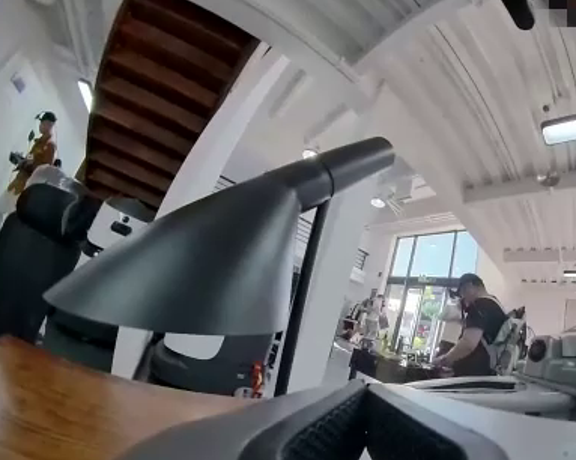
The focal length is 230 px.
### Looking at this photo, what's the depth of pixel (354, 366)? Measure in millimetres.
1366

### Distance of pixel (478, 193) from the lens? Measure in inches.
79.6

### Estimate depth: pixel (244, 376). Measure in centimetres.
129.2

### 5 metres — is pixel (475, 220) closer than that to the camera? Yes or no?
yes

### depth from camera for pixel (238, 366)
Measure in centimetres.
130.8

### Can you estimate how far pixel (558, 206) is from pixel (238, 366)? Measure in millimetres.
3629

